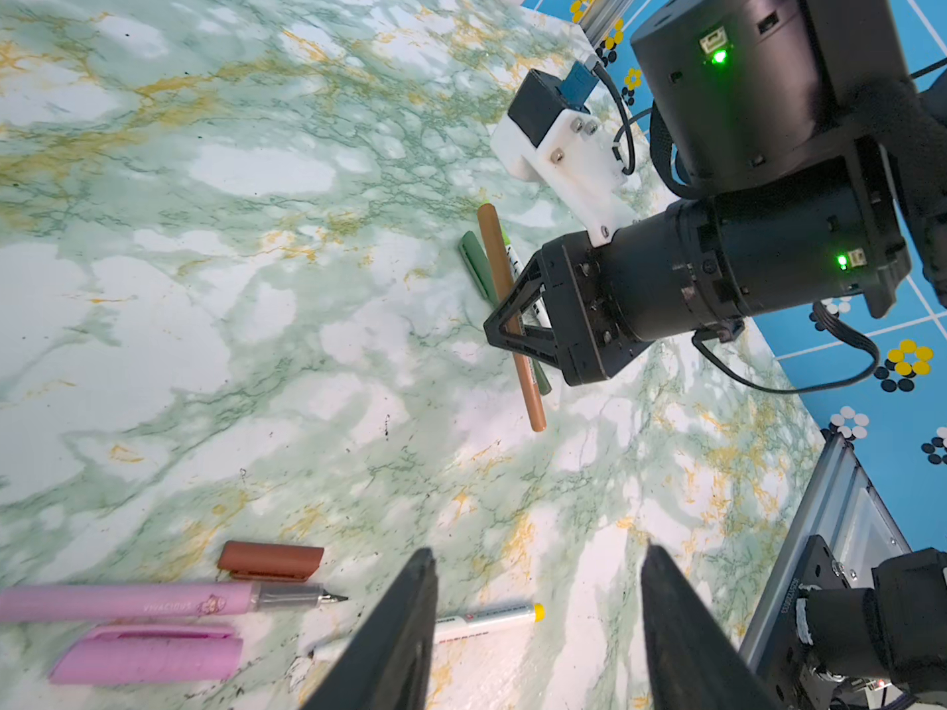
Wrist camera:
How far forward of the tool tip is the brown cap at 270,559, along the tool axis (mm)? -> 74 mm.
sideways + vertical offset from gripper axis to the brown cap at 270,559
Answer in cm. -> Left: 12.0 cm and down: 9.7 cm.
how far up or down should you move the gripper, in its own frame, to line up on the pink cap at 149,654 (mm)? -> Down: 97 mm.
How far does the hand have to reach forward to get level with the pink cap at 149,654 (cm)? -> 3.8 cm.
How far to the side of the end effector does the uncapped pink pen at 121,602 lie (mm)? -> Left: 159 mm.
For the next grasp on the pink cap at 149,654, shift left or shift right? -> Left.
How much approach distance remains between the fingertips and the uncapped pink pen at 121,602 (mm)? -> 47 mm.
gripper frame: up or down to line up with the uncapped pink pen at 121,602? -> Down.
